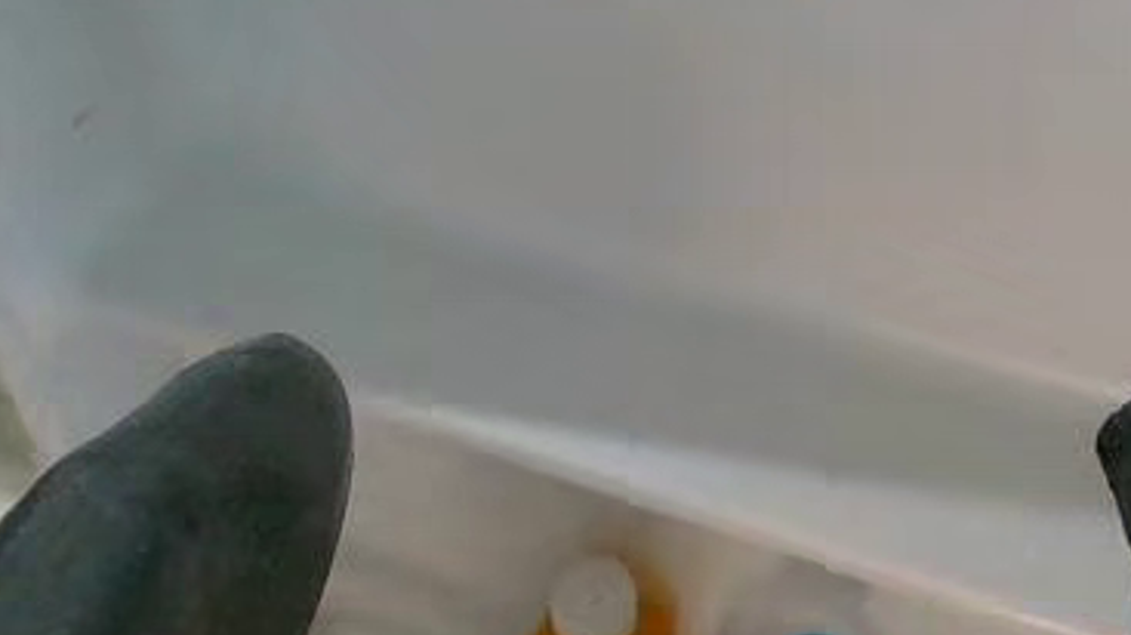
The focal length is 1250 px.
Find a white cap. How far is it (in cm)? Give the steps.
Pixel: (590, 602)
Endpoints: (550, 605), (636, 605)
Size in pixels = 636 - 550 = 86 px
True size ≈ 3.1 cm
Depth = focal length · true size / size in pixels = 1250 · 3.1 / 86 = 45.1 cm
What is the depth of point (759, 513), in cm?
29.9
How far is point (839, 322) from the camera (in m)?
0.316
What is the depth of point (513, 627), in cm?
50.7
